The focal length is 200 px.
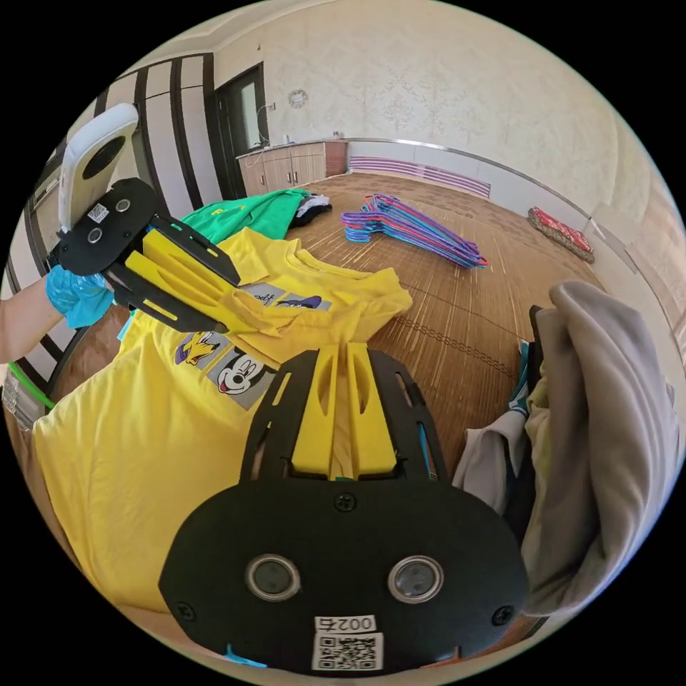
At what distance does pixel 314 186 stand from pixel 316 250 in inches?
40.81

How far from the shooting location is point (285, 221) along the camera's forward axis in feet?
1.50

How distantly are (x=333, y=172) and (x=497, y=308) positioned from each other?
1.87 m

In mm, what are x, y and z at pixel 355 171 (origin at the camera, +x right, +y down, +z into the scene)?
(96, -1672, 1469)

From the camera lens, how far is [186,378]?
212 mm

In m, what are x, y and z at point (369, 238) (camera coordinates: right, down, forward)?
(0.056, -0.255, 0.428)

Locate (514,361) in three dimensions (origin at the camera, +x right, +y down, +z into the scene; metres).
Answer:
(0.265, 0.023, 0.245)

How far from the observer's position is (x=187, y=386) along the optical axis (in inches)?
8.17

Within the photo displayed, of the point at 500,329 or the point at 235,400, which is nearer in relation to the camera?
the point at 235,400

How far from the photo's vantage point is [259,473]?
54 mm

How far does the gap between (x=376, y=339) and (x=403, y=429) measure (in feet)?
0.64

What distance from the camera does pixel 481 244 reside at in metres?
0.51

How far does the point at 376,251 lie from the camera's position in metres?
0.41

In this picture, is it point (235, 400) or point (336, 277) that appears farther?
point (336, 277)

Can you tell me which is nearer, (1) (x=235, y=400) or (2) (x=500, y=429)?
(2) (x=500, y=429)

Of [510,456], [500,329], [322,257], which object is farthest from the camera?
[322,257]

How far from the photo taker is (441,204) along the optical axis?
80.7 cm

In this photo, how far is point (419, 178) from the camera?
128.9cm

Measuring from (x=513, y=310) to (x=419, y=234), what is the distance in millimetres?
257

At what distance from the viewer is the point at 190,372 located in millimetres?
215

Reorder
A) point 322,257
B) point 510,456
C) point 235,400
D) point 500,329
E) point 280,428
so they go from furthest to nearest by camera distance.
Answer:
1. point 322,257
2. point 500,329
3. point 235,400
4. point 510,456
5. point 280,428

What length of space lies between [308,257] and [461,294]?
30.5 cm

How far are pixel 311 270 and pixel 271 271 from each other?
7.6 centimetres
